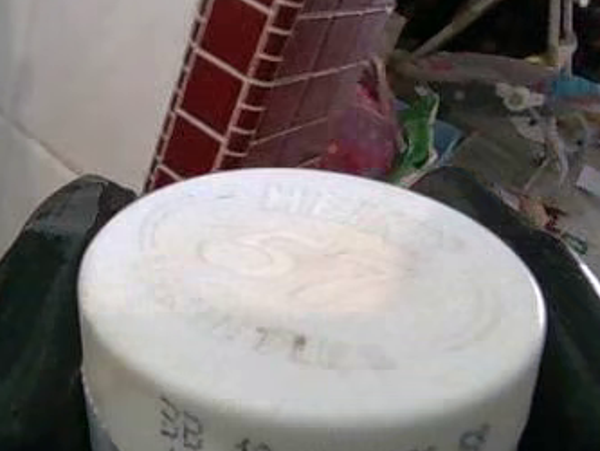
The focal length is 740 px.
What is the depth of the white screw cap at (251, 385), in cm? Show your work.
Actual size ≈ 3.6 cm
Endpoints: (83, 385), (534, 385)
Size in the image = 534 − 83 = 451 px
Distance from the camera = focal length × actual size / size in the image = 740 × 3.6 / 451 = 5.9 cm
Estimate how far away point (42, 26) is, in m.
0.62
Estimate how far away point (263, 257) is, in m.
0.07
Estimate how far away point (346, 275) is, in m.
0.06
